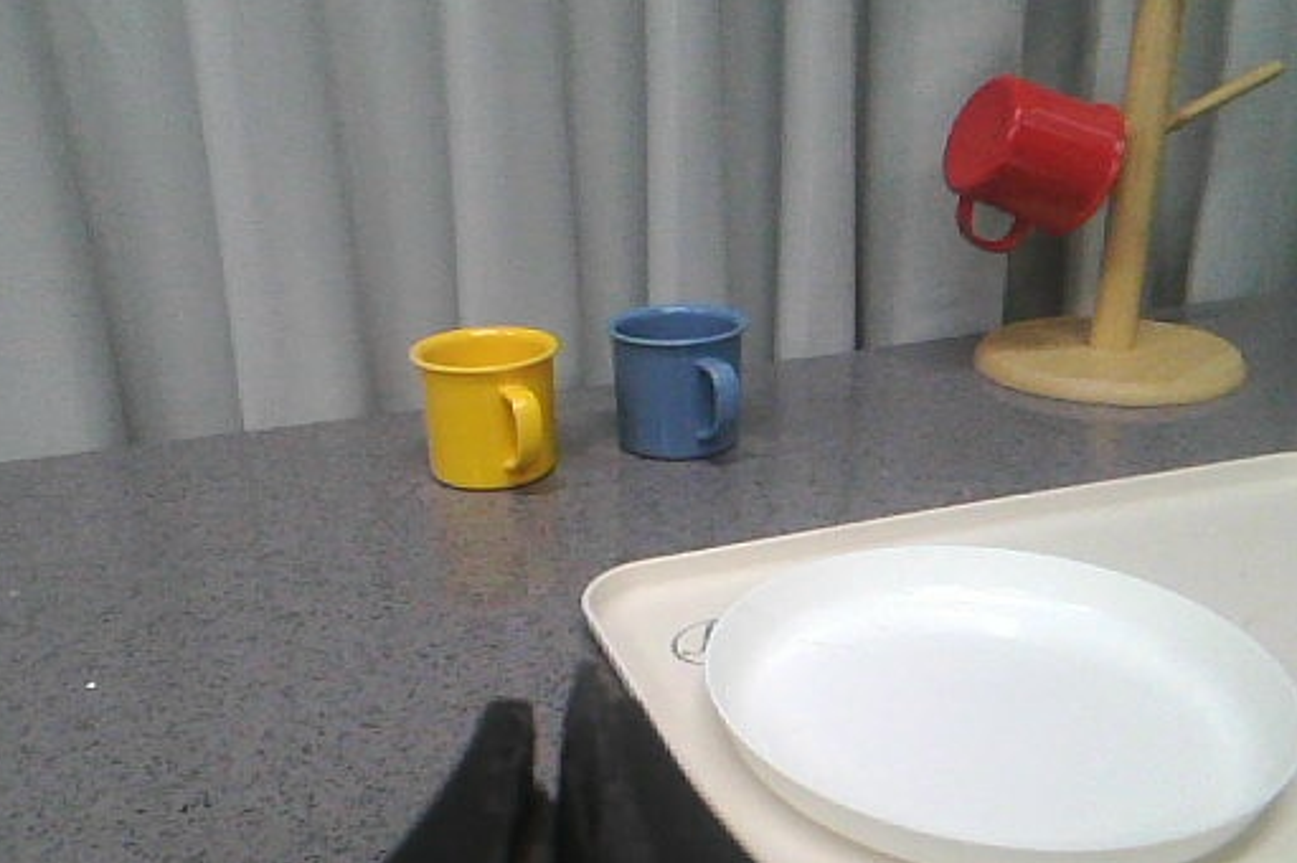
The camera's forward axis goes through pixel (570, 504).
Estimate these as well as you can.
1. Estimate the camera-relative 3D coordinates of the red mug. Units: millimeters. Axes: x right, y up, z backward.
[248, 188, -670]
2. Could you estimate the x, y, z coordinates of the wooden mug tree relative to the camera? I'd like them in millimeters, and the axes are x right, y up, z backward.
[329, 89, -754]
